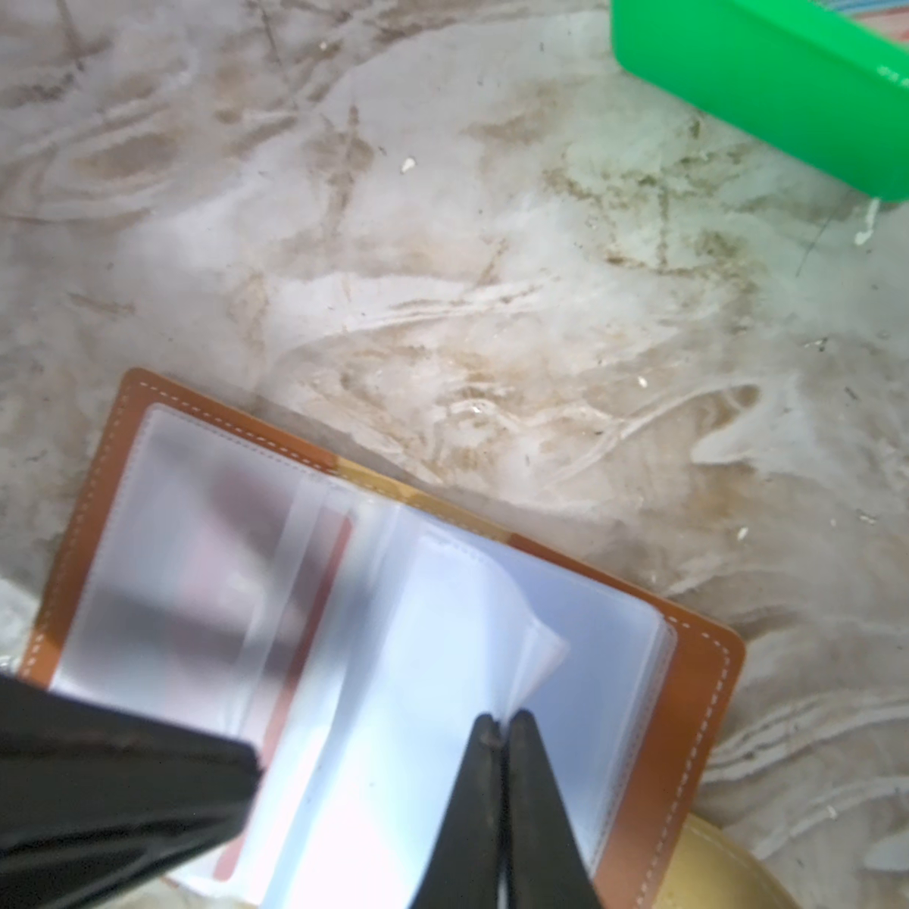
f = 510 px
Follow the gripper's pointing line: does it get within 5cm of the green tray located at (898, 121)?
nope
Determine if the end effector, advanced 3cm along its pointing direction, would still be short of the green tray located at (898, 121).
yep
